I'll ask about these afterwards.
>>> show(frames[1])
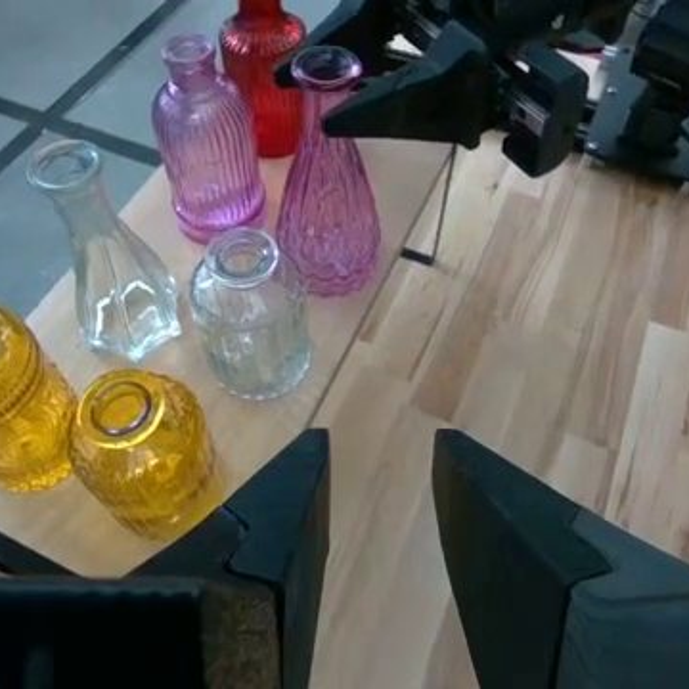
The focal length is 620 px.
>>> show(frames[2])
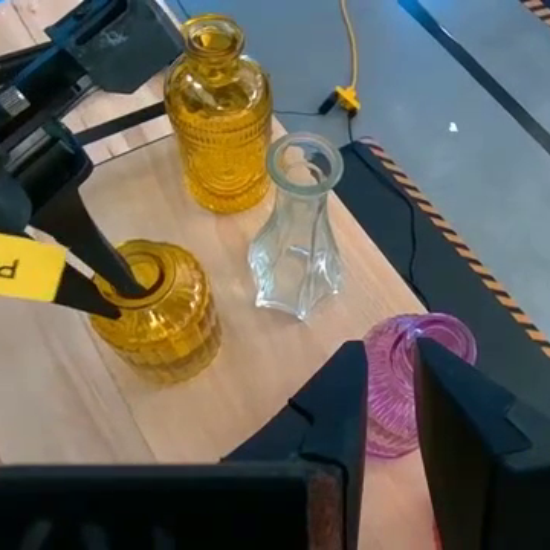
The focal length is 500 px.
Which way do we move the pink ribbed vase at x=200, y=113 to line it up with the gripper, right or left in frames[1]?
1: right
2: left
1
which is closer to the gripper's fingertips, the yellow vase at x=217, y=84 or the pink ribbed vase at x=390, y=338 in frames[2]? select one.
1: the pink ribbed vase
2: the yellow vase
1
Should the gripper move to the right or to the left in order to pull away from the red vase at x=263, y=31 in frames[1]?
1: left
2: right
2
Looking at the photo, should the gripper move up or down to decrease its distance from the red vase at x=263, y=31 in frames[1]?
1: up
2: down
1
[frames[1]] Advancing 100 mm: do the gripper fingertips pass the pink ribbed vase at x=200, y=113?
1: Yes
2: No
2
